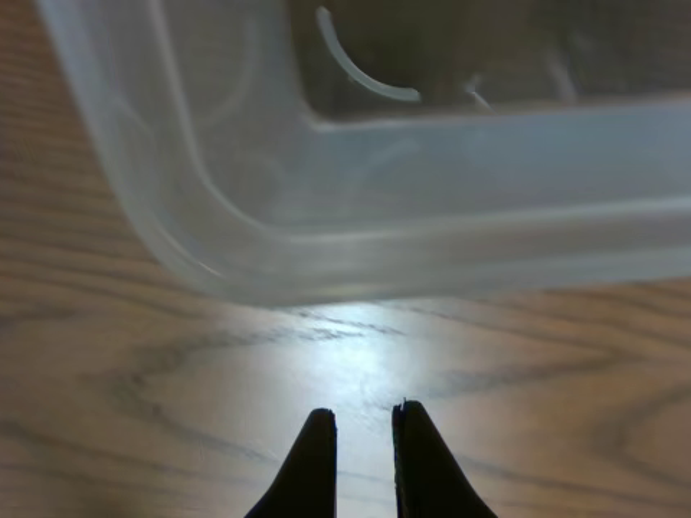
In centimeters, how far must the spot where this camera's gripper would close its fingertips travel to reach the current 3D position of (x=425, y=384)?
10.0

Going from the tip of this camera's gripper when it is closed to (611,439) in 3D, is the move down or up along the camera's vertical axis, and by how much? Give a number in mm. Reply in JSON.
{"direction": "down", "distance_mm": 48}

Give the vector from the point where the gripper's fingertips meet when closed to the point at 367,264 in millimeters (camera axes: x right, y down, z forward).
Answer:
(1, -32, 77)

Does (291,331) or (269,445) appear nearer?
(291,331)

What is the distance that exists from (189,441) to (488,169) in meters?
0.165

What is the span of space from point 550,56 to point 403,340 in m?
0.112

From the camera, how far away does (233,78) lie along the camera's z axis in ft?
0.480

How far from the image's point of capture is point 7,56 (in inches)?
5.85

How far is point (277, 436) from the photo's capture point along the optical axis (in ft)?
0.664

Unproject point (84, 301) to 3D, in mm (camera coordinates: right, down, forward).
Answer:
(-95, 16, 180)

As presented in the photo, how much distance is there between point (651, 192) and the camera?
0.515 feet

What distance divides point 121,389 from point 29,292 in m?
0.050

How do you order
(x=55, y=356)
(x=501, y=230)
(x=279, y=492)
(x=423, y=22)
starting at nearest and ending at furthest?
1. (x=279, y=492)
2. (x=423, y=22)
3. (x=501, y=230)
4. (x=55, y=356)

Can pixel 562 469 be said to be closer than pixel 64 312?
No

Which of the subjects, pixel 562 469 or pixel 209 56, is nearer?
pixel 209 56

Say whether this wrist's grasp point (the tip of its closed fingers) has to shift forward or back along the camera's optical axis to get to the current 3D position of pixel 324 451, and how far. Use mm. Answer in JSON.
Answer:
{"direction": "back", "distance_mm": 22}

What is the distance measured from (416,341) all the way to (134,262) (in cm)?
10.8

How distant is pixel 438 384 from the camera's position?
19.0 centimetres

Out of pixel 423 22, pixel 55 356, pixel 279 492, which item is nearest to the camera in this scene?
pixel 279 492

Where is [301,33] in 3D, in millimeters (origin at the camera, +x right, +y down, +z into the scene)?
(-13, -68, 143)

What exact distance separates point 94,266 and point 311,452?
135mm

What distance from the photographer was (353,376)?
0.622 feet

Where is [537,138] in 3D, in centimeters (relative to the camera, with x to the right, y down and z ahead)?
(6.5, -4.1, 15.2)

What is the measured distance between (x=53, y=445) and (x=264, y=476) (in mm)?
88

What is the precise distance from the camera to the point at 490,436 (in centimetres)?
20.0

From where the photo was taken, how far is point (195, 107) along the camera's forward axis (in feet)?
0.483

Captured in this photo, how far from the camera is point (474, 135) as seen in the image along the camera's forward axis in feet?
0.501
